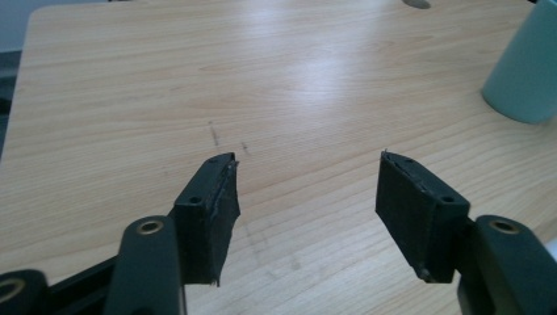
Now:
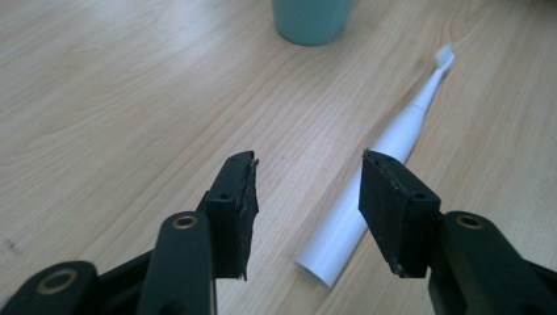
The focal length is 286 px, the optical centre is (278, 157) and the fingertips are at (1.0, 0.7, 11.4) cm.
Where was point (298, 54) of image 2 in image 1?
[501, 121]
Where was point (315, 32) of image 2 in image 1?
[525, 109]
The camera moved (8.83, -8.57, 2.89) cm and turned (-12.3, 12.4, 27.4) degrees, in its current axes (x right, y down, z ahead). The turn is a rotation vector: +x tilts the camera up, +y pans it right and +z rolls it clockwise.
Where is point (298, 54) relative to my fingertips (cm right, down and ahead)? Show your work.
Match in image 1: (501, 121)
Lens distortion: small
With the camera's turn undone = (501, 121) rotated by (12.3, -12.4, -27.4) degrees = (378, -16)
Parallax in x = 378 - 298 = 80 px
Pixels from centre = 378 - 278 = 100 px
Depth = (focal length * move right - pixels from centre * move ahead) / parallax = (286 * 8.83 - 100 * 2.89) / 80 = (2525.38 - 289) / 80 = 2236.38 / 80 = 28.0 cm
Right of the camera = (x - centre x) * depth / focal length = (298 - 278) * 28.0 / 286 = 2.0 cm
Down from the camera = (y - centre y) * depth / focal length = (54 - 157) * 28.0 / 286 = -10.1 cm
From the fingertips = (right, down, depth) - fingertips = (2.0, -10.1, 28.0) - (1.0, 0.7, 11.4) = (1.0, -10.8, 16.6) cm
Between the fingers? no
